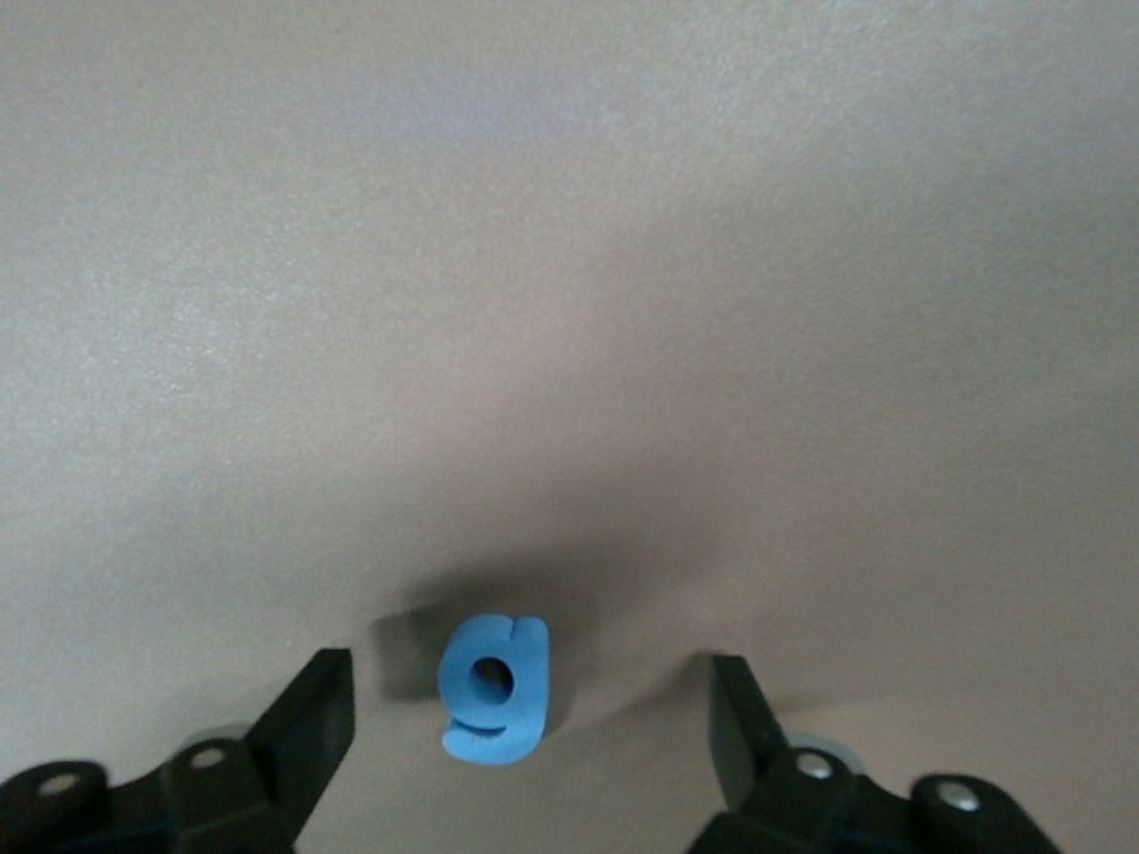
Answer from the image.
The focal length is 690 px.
The physical width of the blue letter comes out to 0.9 inches.
Along its longest axis, the blue letter measures 1.3 inches.
